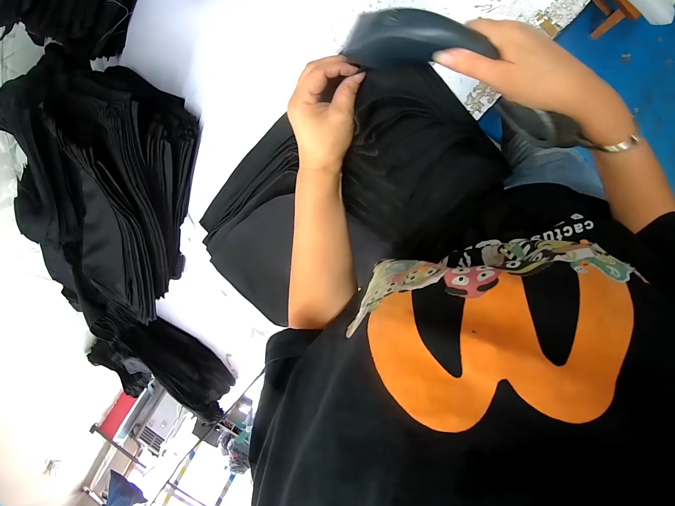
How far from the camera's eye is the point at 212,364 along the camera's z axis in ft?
3.713

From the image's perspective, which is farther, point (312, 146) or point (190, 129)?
point (190, 129)

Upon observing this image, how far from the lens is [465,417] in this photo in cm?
13.4

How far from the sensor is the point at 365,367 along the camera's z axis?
174 mm

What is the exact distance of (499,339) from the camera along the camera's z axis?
13.2cm

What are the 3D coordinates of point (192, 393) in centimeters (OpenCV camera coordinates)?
(-60.5, 55.8, 105.4)

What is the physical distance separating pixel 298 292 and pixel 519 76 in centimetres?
30.8

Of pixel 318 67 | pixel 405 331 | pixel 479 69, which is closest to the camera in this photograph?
pixel 405 331

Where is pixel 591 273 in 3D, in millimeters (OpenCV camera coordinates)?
(129, 11, 118)

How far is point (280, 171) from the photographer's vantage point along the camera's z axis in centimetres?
40.5

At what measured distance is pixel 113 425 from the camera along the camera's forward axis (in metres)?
2.824

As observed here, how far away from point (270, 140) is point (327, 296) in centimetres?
23.0

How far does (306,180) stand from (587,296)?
28.5cm

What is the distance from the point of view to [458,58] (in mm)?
194

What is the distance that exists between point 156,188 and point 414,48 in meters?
0.473

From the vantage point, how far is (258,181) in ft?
1.415

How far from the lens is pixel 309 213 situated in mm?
333

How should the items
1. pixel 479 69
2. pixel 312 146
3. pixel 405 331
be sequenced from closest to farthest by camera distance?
pixel 405 331, pixel 479 69, pixel 312 146

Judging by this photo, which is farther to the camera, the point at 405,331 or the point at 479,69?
the point at 479,69

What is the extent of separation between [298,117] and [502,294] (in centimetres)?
25.5

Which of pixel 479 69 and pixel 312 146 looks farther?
pixel 312 146

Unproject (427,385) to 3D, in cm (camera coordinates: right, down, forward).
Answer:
(4.7, 7.2, 15.0)

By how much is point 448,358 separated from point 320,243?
21.0 centimetres
